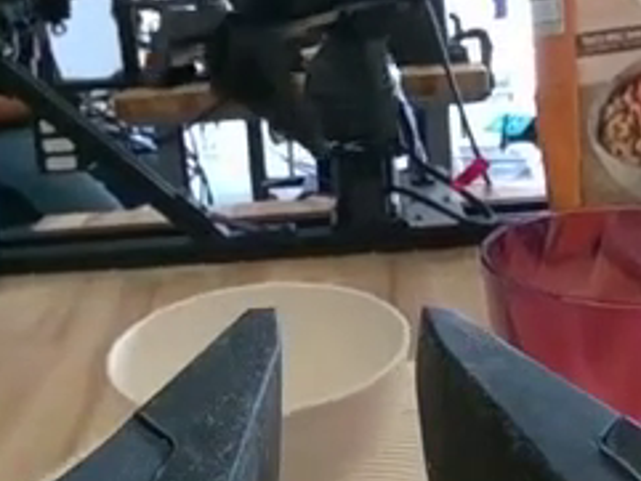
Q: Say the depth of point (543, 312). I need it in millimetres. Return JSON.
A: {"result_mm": 245}
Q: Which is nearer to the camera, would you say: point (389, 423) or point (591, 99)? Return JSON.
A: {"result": "point (389, 423)"}
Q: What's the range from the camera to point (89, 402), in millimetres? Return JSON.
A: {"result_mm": 576}
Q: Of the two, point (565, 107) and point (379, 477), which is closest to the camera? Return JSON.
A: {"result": "point (379, 477)"}
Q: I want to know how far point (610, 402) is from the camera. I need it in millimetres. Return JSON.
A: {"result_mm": 241}
